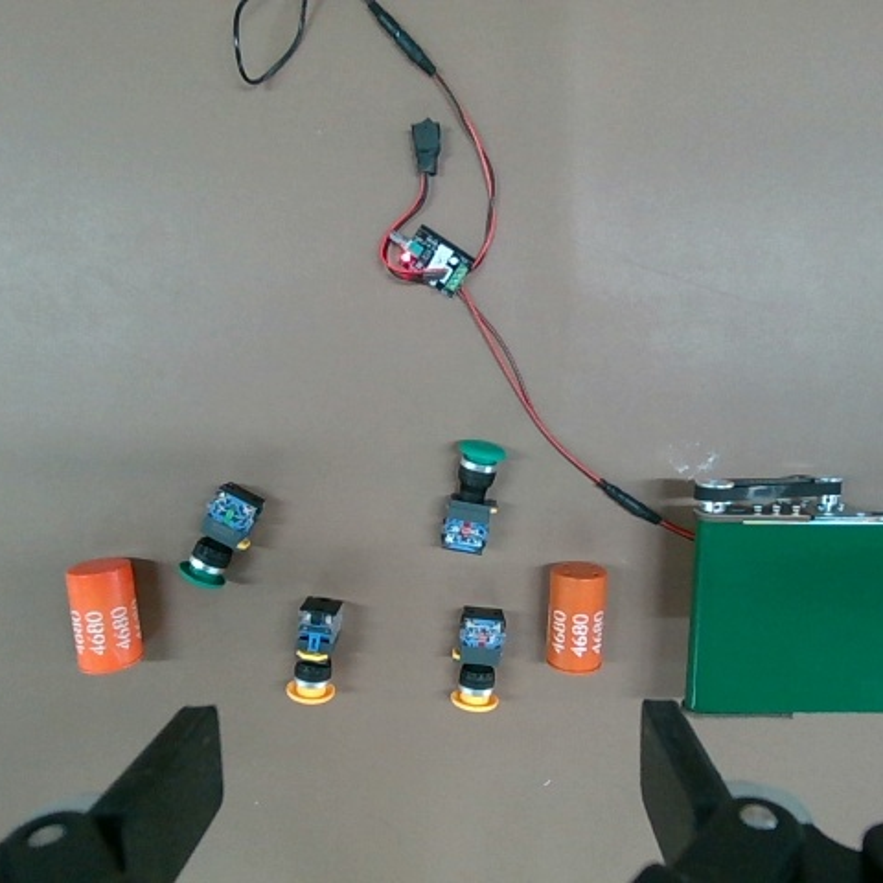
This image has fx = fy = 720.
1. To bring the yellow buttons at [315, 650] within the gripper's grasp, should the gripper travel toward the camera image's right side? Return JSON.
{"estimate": "no"}
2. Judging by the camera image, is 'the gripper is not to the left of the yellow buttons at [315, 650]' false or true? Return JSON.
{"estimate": "true"}
